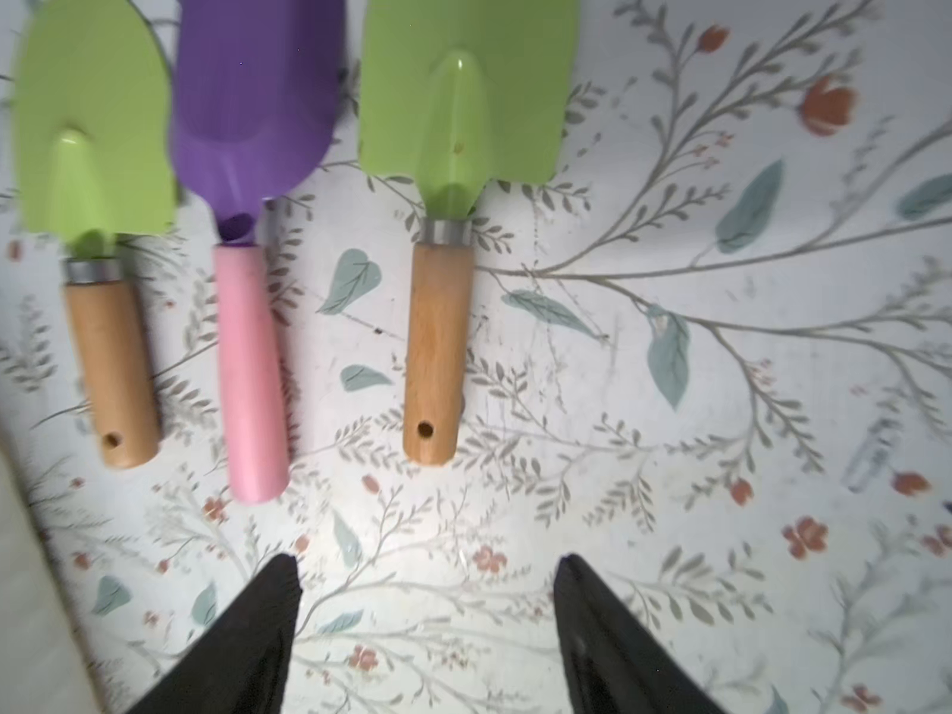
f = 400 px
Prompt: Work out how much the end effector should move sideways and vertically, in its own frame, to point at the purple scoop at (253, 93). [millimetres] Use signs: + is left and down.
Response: [59, -99]

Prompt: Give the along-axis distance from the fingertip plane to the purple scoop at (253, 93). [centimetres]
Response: 9.0

